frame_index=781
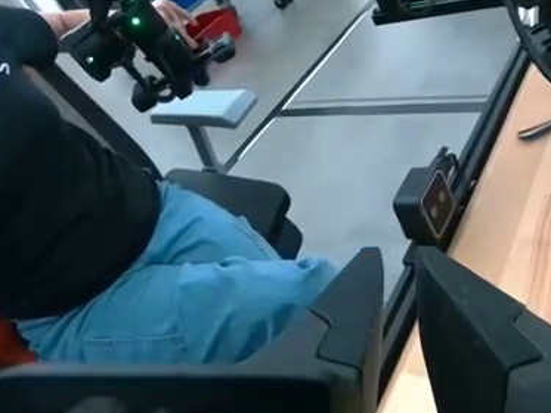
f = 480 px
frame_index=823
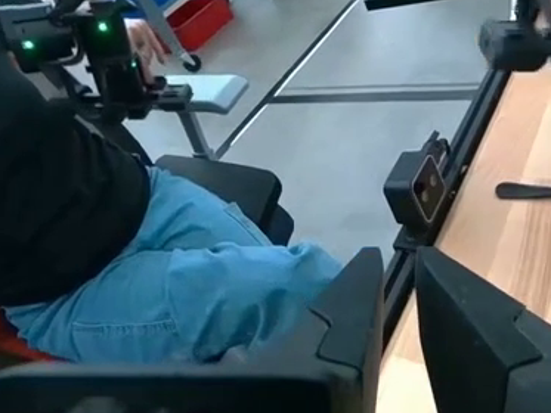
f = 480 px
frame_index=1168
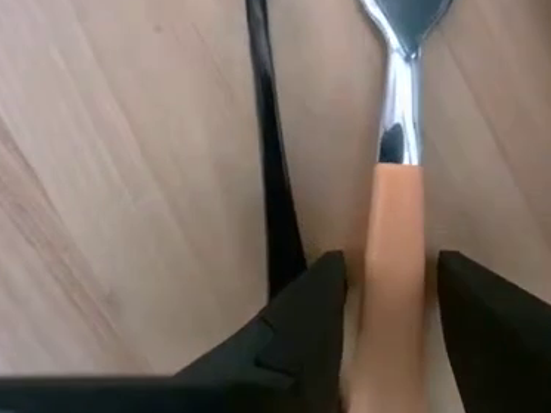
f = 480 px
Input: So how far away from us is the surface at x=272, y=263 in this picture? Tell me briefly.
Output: I'd estimate 0.10 metres.
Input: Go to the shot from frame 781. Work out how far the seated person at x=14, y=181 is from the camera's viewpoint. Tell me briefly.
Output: Somewhere near 0.50 metres.
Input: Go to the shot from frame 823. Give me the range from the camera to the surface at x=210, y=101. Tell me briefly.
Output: About 0.79 metres from the camera.
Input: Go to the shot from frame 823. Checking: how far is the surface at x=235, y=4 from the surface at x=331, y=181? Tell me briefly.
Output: Best guess: 2.27 metres.
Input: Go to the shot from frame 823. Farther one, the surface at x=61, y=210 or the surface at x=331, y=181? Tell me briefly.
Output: The surface at x=331, y=181 is the more distant one.
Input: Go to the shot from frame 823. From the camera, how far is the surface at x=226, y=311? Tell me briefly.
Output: Around 0.44 metres.
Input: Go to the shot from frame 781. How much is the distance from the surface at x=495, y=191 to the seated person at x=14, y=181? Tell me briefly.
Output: Around 0.44 metres.
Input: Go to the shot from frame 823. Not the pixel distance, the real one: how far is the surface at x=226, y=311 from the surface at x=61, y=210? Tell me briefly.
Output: The distance is about 0.21 metres.
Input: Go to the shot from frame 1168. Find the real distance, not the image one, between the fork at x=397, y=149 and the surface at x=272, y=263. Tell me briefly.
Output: That's roughly 0.03 metres.
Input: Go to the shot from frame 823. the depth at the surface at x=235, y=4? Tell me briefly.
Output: About 3.47 metres from the camera.
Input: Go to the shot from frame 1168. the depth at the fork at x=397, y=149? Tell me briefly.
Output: It's 0.09 metres away.
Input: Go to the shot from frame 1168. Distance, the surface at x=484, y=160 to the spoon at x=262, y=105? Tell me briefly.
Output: Roughly 0.05 metres.
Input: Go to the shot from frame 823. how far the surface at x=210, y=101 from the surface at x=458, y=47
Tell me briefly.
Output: Roughly 1.58 metres in a straight line.
